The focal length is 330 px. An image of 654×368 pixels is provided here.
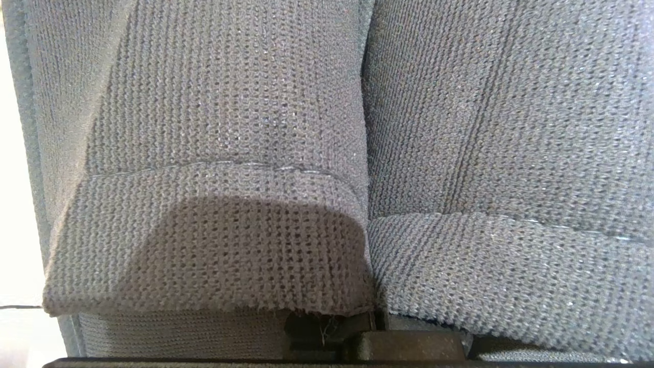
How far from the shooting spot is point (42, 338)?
40.0 cm
